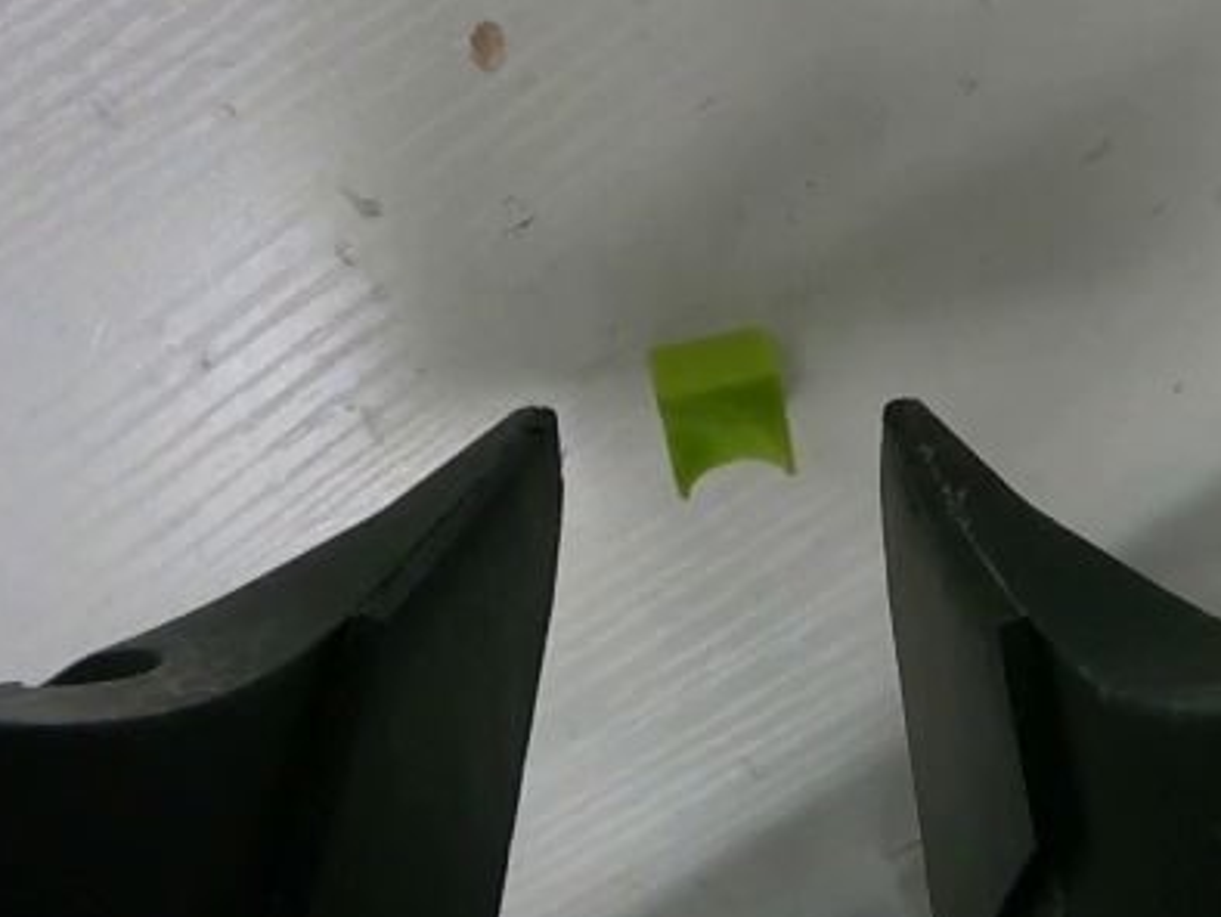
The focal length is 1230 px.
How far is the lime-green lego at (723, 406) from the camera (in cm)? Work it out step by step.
Actual size ≈ 1.7 cm
Opposite edges: (708, 339), (736, 460)
Size in the image = sqrt((736 - 708)^2 + (460 - 339)^2) = 124 px
Depth = focal length * actual size / size in the image = 1230 * 1.7 / 124 = 16.9 cm
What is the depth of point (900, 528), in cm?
13.3
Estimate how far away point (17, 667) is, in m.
0.17
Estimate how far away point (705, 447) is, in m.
0.16
